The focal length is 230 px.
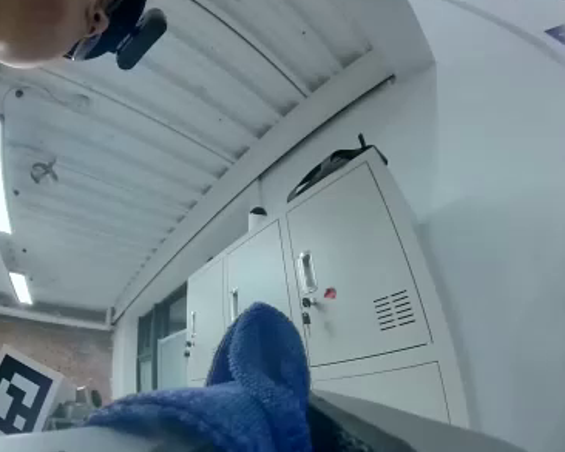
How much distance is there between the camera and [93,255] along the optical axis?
8.213 feet

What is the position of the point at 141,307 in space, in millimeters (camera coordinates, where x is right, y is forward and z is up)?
(-2456, 3502, -1321)

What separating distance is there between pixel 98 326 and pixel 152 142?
4.53 meters

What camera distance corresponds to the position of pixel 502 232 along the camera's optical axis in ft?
1.94

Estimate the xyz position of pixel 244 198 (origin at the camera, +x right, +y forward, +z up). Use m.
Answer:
(-0.282, 1.759, 0.211)

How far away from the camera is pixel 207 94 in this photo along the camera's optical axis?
1382mm

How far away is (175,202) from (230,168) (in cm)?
66.4

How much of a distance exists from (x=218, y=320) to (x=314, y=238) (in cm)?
44.3

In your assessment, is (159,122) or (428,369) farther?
(159,122)

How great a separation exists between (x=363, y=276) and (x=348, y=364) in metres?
0.18

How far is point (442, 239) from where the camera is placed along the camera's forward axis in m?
0.73

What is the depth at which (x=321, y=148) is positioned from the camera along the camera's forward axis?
4.550 ft

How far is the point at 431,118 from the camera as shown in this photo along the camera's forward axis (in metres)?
0.94

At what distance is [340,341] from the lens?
16.57 inches

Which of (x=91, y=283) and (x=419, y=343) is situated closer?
(x=419, y=343)

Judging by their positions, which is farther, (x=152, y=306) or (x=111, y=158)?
(x=152, y=306)

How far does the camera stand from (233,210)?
1865 millimetres

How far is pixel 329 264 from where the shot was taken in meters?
0.51

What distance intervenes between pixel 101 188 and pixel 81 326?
3840mm

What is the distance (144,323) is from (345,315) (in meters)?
4.60

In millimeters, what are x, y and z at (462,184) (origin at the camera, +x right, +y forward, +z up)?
(658, 748, 180)

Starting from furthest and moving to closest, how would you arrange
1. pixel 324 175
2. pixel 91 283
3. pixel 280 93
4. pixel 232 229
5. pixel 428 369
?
pixel 91 283, pixel 232 229, pixel 280 93, pixel 324 175, pixel 428 369

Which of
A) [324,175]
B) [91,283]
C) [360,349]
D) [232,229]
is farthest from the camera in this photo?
[91,283]
